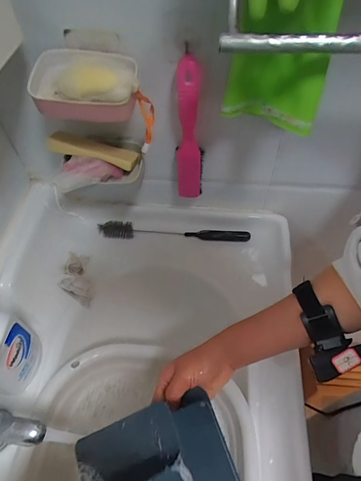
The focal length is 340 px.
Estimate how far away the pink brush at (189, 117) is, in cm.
51.0
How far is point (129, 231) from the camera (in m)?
0.64
